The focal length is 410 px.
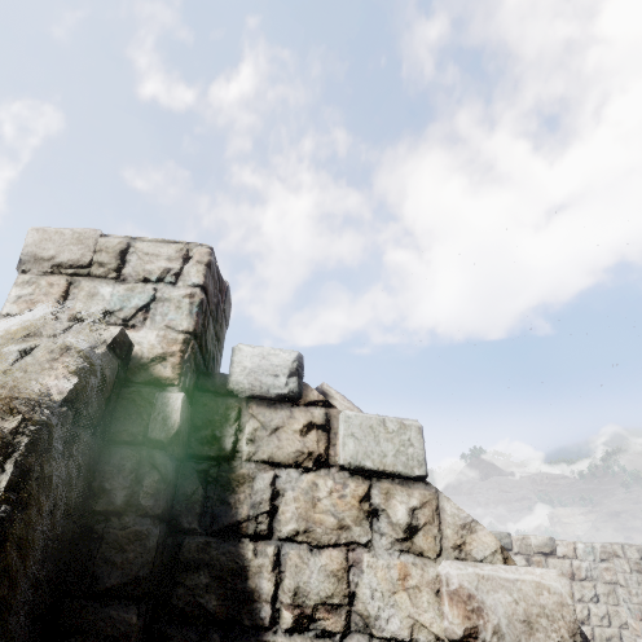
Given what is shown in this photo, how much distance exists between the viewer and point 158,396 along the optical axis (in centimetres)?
233

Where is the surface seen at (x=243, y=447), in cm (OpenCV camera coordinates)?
(-48, 79, 253)

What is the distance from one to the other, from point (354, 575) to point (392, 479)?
58 cm

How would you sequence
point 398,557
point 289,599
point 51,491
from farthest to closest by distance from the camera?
point 398,557 > point 289,599 > point 51,491

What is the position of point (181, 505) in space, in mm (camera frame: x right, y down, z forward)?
(-814, 1081, 2337)

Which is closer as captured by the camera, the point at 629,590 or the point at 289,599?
the point at 289,599

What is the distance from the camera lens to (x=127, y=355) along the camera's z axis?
2.41 m

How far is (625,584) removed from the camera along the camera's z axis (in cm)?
1039

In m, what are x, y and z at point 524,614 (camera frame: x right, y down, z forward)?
(1.09, 1.58, 2.20)

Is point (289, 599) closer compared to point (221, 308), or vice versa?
point (289, 599)

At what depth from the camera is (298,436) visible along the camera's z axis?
2.58 meters

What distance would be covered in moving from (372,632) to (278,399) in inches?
53.7

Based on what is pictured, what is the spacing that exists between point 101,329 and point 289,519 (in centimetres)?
152

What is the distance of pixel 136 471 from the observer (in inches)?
84.2

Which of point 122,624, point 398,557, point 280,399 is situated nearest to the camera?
point 122,624

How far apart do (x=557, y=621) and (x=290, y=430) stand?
177 cm

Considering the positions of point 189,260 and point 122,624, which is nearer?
point 122,624

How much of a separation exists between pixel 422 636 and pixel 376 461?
0.91 m

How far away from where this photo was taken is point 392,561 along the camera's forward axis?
2.31m

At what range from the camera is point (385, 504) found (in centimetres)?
245

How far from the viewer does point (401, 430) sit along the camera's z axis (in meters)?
2.63

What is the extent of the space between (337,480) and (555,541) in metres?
11.5

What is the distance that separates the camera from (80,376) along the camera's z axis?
5.94ft
